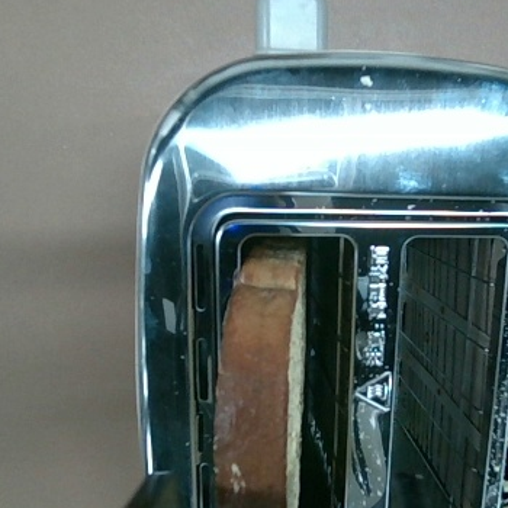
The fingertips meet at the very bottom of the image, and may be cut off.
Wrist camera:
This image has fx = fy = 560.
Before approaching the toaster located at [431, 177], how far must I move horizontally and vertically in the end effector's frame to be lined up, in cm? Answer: right 4.5 cm, up 9.4 cm
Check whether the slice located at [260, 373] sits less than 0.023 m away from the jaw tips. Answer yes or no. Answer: no
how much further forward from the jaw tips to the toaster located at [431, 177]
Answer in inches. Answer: 0.7 in
